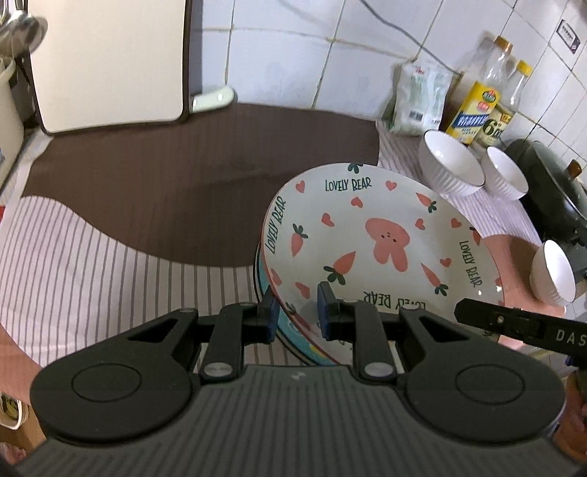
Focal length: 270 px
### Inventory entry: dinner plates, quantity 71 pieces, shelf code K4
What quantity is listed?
The listed quantity is 71 pieces.

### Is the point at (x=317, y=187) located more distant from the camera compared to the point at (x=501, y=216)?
nope

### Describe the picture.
A black gripper holds a white plate with a strawberry pattern over a kitchen counter with bowls, bottles and a striped cloth against a tiled wall.

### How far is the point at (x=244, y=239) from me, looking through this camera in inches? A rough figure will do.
approx. 11 inches

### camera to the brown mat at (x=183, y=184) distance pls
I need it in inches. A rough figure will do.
approx. 12 inches

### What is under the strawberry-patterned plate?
A blue plate

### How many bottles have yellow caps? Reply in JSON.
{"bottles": 2}

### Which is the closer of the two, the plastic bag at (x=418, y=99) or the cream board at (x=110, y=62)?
the cream board

